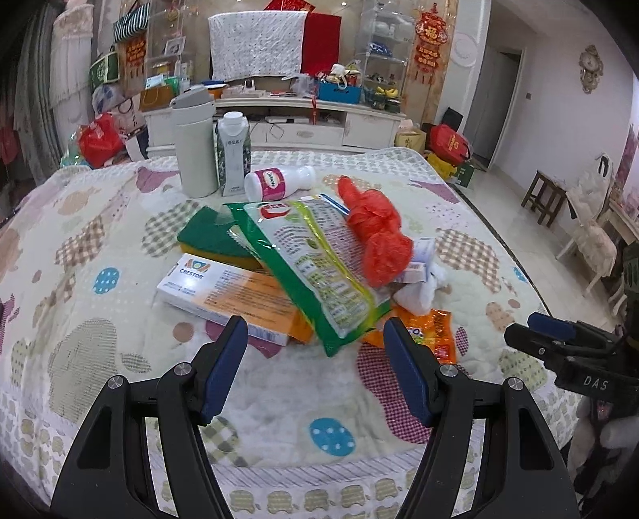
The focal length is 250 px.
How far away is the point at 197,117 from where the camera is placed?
0.273 m

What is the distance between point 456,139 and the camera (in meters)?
1.520

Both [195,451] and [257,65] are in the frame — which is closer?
[195,451]

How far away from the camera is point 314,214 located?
20.8cm

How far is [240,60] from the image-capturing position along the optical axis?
4.533ft

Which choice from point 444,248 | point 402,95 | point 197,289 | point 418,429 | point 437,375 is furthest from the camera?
point 402,95

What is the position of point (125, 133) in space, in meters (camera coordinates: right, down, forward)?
(-1.573, -1.033, 1.368)

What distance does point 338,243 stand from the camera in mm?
204

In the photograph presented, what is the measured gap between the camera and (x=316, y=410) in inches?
6.43

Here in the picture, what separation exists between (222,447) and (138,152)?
2.077 metres

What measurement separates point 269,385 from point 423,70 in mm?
2309

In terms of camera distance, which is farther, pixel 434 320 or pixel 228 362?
pixel 434 320

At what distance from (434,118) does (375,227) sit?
2.245 meters

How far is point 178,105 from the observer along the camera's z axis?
249 millimetres

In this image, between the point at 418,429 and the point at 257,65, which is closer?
the point at 418,429

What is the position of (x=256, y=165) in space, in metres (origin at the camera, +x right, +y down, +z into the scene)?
(-0.125, -0.188, 0.458)

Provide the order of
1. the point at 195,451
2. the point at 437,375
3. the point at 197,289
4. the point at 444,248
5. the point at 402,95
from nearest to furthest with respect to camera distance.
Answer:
the point at 195,451, the point at 437,375, the point at 197,289, the point at 444,248, the point at 402,95

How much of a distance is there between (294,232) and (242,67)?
2.011 metres

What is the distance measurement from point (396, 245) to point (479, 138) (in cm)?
426.0

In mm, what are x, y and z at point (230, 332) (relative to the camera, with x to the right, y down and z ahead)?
(-38, 31, 98)

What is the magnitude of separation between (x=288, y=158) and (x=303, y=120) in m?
1.328

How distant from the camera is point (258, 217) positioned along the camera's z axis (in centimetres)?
16.9

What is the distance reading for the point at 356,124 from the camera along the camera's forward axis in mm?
1562
